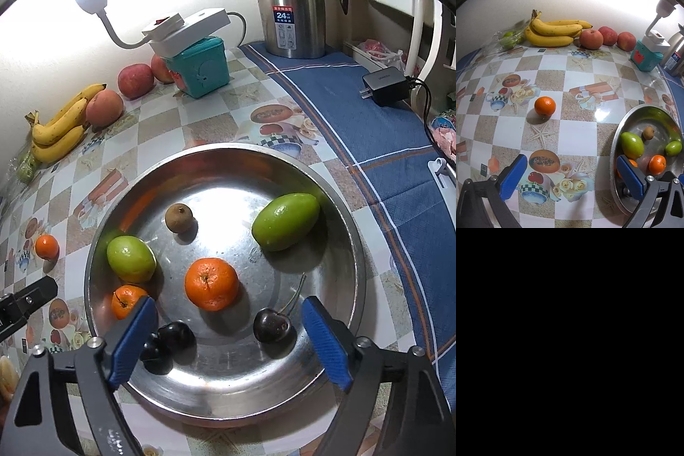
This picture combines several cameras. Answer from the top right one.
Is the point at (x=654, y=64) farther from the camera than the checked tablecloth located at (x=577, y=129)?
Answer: Yes
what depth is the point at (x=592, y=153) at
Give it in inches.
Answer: 6.8 inches
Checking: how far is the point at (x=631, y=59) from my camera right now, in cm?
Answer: 29.3 centimetres
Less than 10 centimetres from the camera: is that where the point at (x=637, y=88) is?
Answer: No
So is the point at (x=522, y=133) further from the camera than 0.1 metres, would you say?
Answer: Yes
